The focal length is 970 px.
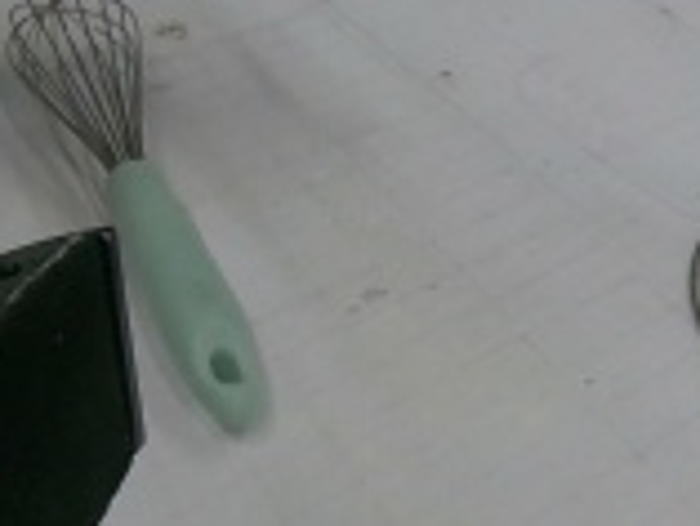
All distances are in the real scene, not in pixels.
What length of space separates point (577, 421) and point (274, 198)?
161mm

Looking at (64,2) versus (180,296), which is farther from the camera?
(64,2)

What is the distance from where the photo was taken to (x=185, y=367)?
1.011 ft

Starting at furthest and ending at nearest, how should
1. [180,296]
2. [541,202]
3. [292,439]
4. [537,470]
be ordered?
[541,202] > [180,296] > [292,439] > [537,470]

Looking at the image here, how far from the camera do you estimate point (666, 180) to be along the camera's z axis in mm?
362

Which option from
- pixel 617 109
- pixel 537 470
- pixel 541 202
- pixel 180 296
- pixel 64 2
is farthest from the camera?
pixel 64 2

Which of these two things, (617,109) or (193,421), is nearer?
(193,421)

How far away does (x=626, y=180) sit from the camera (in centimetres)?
36.6

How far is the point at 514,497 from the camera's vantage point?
271 millimetres

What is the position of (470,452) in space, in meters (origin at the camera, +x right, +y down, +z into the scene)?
(0.036, 0.055, 0.285)

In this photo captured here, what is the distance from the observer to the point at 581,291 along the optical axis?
0.326 metres

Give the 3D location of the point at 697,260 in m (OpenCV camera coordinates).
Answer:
(0.121, -0.001, 0.324)

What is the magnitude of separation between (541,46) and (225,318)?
0.221 m

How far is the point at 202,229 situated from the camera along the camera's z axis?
0.385 m

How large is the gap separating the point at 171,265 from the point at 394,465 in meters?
0.106

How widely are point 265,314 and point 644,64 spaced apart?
21.3cm

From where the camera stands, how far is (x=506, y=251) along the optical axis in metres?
0.347

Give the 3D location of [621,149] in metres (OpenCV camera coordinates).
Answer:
(0.111, -0.046, 0.382)

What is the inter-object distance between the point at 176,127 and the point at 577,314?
211 mm

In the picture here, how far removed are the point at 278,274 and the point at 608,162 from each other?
137 millimetres

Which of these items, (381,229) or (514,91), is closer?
(381,229)

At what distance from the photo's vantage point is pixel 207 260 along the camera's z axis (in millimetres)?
345

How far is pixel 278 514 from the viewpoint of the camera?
0.282 meters
